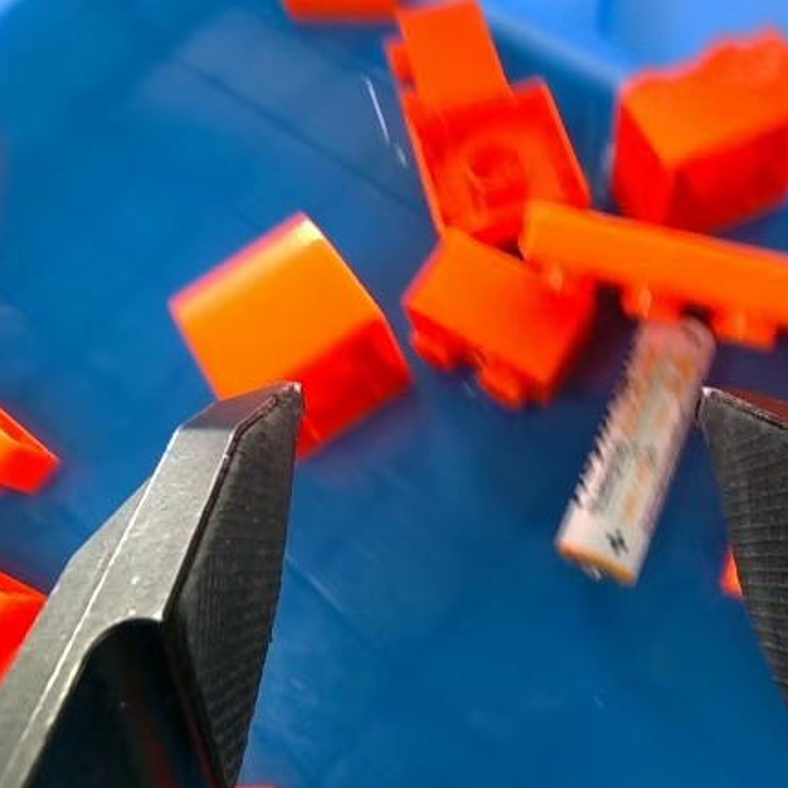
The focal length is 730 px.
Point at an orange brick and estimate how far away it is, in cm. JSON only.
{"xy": [283, 313], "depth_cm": 13.3}
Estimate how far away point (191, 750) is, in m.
0.065
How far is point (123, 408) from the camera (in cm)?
16.5
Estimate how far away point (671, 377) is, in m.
0.128
